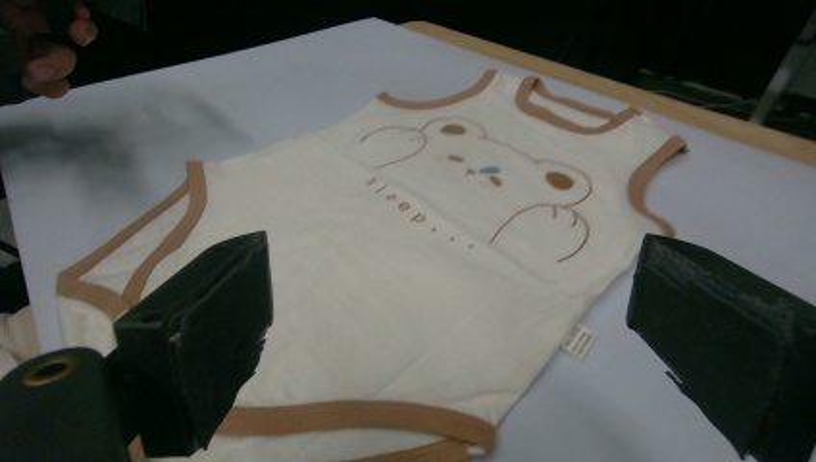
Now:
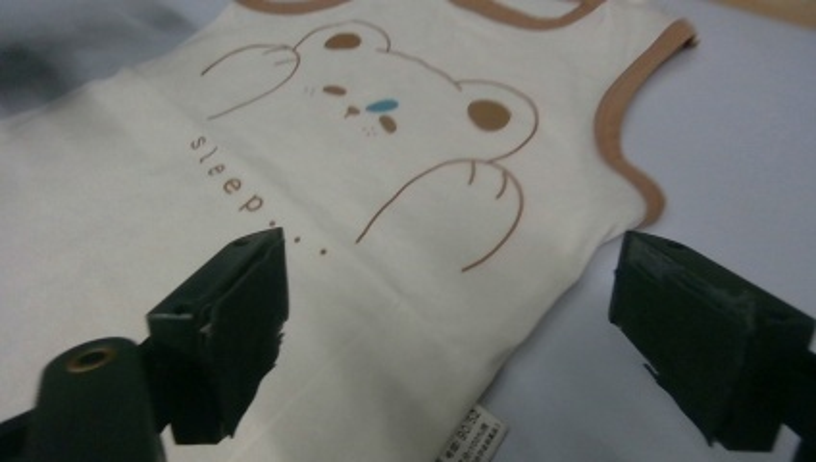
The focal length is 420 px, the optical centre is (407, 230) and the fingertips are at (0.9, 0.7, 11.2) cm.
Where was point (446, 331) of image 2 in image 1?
[554, 288]
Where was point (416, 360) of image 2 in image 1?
[539, 302]
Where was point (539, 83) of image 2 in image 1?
[589, 165]
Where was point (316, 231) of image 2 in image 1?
[463, 235]
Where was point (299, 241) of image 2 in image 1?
[453, 240]
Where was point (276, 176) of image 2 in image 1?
[430, 203]
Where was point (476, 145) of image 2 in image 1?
[554, 197]
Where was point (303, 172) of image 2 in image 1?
[447, 203]
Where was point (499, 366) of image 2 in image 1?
[588, 306]
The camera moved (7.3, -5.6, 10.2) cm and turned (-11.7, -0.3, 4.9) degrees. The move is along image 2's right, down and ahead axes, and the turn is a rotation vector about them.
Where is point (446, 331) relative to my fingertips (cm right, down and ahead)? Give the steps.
Same point in image 1: (554, 288)
Lens distortion: small
Corrected for the turn = (554, 288) rotated by (11.7, 0.3, -4.9) degrees = (557, 189)
Parallax in y = 189 - 331 = -142 px
Pixels from centre = 189 - 230 = -41 px
Depth = (focal length × move down - pixels from centre × move ahead) / parallax = (420 × (-5.6) - (-41) × 10.2) / (-142) = (-2352 - (-418.2)) / (-142) = -1933.8 / (-142) = 13.6 cm
Right of the camera = (x - centre x) × depth / focal length = (446 - 407) × 13.6 / 420 = 1.3 cm
Down from the camera = (y - centre y) × depth / focal length = (331 - 230) × 13.6 / 420 = 3.3 cm
Offset = (right, down, depth) - fingertips = (1.3, 3.3, 13.6) - (0.9, 0.7, 11.2) = (0.4, 2.6, 2.4) cm
If I closed now, would that point be between the fingertips? no
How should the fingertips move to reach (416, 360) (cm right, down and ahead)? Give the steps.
Same point in image 1: (539, 302)
Lens distortion: small
Corrected for the turn = (539, 302) rotated by (11.7, 0.3, -4.9) degrees = (542, 204)
Parallax in y = 204 - 360 = -156 px
Pixels from centre = 204 - 230 = -26 px
Depth = (focal length × move down - pixels from centre × move ahead) / parallax = (420 × (-5.6) - (-26) × 10.2) / (-156) = (-2352 - (-265.2)) / (-156) = -2086.8 / (-156) = 13.4 cm
Right of the camera = (x - centre x) × depth / focal length = (416 - 407) × 13.4 / 420 = 0.3 cm
Down from the camera = (y - centre y) × depth / focal length = (360 - 230) × 13.4 / 420 = 4.1 cm
Offset = (right, down, depth) - fingertips = (0.3, 4.1, 13.4) - (0.9, 0.7, 11.2) = (-0.6, 3.4, 2.2) cm
If I closed now, would that point be between the fingertips? no
